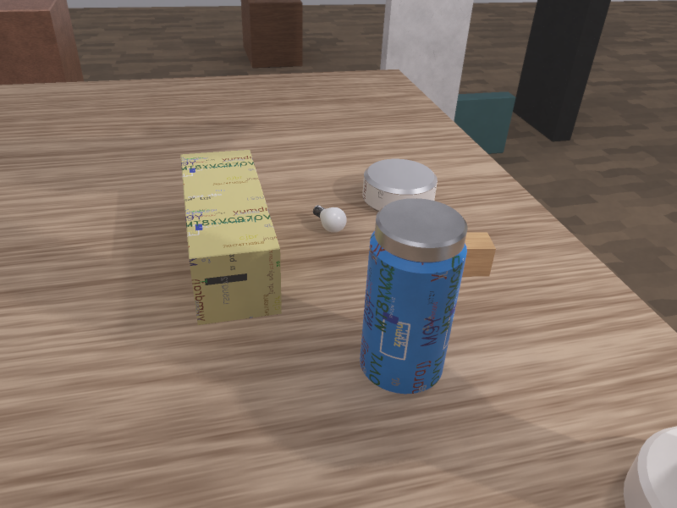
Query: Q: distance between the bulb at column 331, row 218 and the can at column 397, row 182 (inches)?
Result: That's roughly 3.8 inches.
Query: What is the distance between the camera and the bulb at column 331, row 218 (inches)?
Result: 23.7 inches from the camera.
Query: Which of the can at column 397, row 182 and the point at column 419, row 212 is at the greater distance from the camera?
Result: It's the can at column 397, row 182.
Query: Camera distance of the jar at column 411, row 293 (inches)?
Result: About 14.8 inches from the camera.
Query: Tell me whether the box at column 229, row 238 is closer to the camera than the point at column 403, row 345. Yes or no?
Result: no
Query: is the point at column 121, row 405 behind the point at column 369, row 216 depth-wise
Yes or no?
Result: no
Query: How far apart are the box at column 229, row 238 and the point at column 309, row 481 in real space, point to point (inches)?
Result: Around 8.0 inches, point to point.
